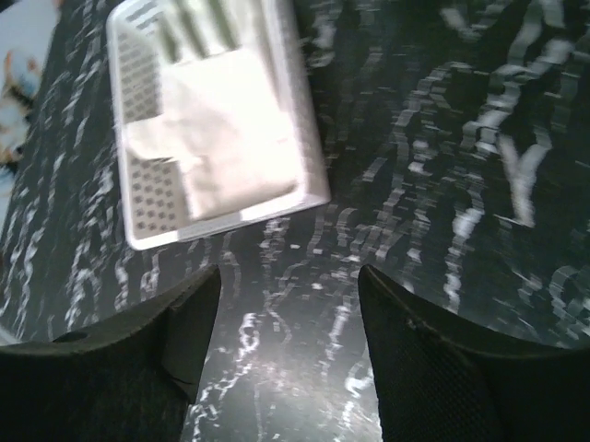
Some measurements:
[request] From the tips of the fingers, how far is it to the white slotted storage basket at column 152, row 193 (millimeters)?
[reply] 308 millimeters
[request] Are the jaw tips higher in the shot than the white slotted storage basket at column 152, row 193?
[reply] no
